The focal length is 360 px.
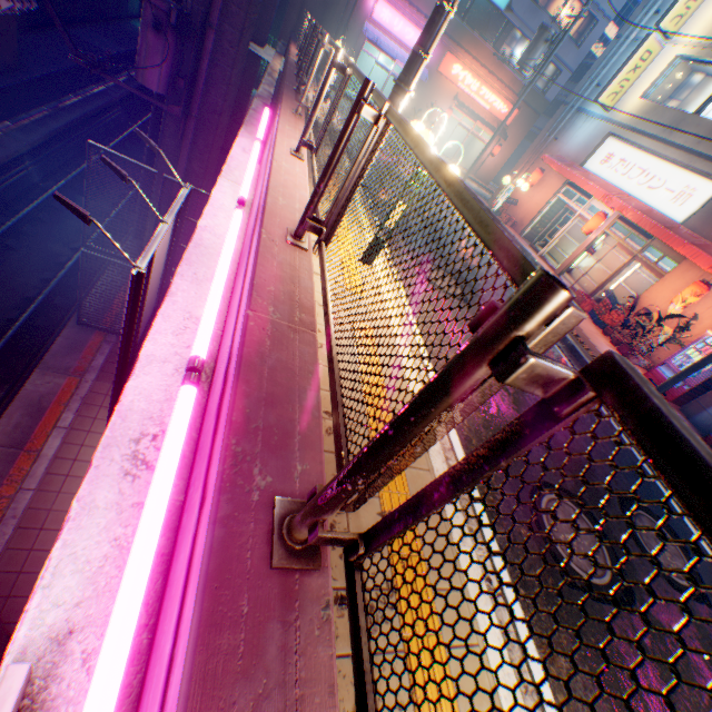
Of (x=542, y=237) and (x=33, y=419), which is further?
(x=542, y=237)

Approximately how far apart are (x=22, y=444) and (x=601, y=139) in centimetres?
2288

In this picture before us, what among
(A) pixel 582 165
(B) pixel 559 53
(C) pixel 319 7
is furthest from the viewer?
(B) pixel 559 53

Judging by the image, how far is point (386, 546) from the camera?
2748mm

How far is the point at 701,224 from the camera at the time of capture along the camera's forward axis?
11953mm

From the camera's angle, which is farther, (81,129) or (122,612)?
(81,129)

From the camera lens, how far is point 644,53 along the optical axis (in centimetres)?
1466

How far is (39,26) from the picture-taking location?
2066 cm

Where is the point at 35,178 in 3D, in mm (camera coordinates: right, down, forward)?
(-12636, -6986, 14016)

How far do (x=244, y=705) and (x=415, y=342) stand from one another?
16.3ft

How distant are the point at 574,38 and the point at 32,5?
1239 inches

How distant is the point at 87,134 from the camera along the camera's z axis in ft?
57.2

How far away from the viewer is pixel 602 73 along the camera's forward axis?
654 inches

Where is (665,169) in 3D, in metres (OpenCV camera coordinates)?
(11.67, -7.02, 13.41)

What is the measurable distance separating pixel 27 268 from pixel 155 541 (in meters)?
14.2

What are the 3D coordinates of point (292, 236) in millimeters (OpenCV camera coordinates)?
(-563, -1052, 3133)

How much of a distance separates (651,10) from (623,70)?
3.08m

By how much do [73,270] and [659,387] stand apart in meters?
18.0

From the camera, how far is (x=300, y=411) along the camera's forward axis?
6.18ft

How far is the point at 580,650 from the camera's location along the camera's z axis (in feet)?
10.7

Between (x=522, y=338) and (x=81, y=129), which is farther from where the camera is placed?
(x=81, y=129)

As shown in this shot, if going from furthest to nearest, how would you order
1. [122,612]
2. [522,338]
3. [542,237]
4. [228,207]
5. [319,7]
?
[319,7]
[542,237]
[228,207]
[122,612]
[522,338]

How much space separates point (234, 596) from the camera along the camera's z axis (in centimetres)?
119
